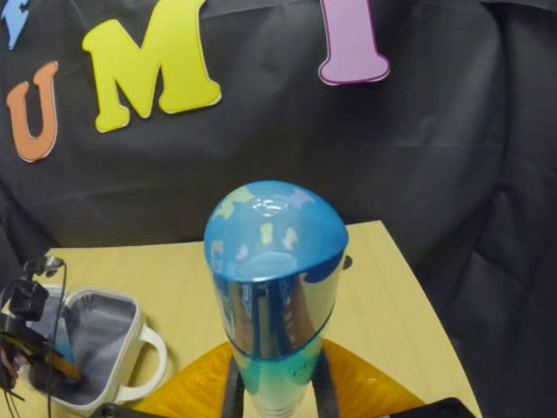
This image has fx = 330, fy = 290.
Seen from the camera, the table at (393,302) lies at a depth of 56.4 cm.
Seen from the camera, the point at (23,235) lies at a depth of 81.1 cm.
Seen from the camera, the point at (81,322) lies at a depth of 52.5 cm.
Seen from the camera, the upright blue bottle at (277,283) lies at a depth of 6.7 cm.
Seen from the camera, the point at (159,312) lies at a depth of 59.4 cm.
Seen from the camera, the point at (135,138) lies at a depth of 71.9 cm.
